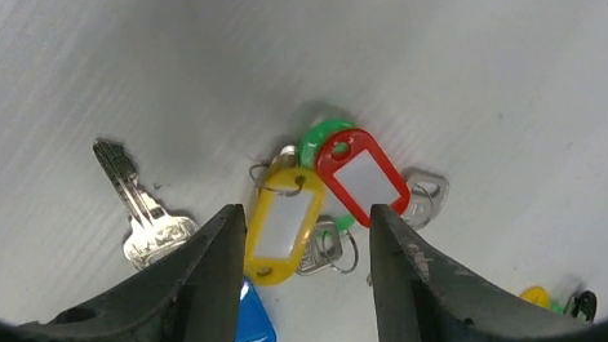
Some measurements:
If you scanned the image starting at its right edge, which would you reach last, the red tag @ 354,168 or the silver key @ 159,232? Format: JSON
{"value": "the silver key"}

Which vertical line of a 3x3 composition grid lies farther from the silver key @ 159,232: right or left? Format: JSON
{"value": "right"}

Sliding a ruler held flat across the picture from its bottom edge upward, which of the silver key @ 159,232 or the red tag @ 354,168 does the ruler reach first? Format: JSON
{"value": "the silver key"}

If a banner gradually covered the image from the bottom up, which of the red tag @ 354,168 or the silver key @ 159,232 would be hidden first? Format: JSON
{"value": "the silver key"}

